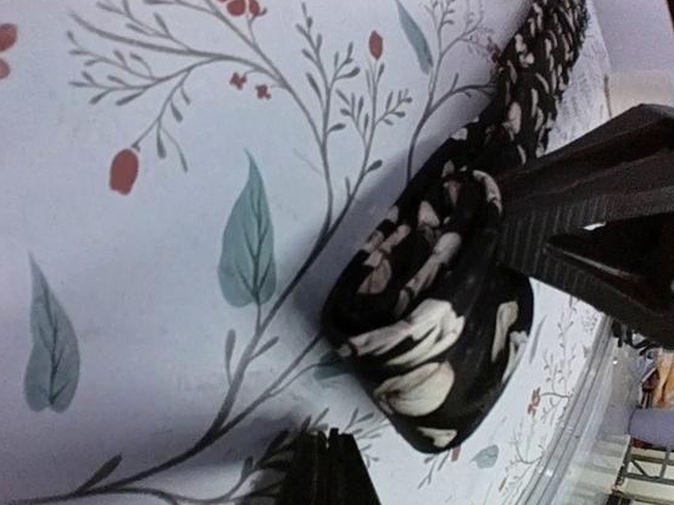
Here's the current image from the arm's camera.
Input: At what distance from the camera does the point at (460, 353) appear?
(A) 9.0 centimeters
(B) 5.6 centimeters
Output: (A)
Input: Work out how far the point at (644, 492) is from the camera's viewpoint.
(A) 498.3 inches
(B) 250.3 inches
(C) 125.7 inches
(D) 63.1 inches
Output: (C)
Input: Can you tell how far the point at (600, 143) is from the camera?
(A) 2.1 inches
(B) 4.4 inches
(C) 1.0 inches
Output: (B)
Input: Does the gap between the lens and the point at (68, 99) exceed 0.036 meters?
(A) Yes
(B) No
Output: (A)
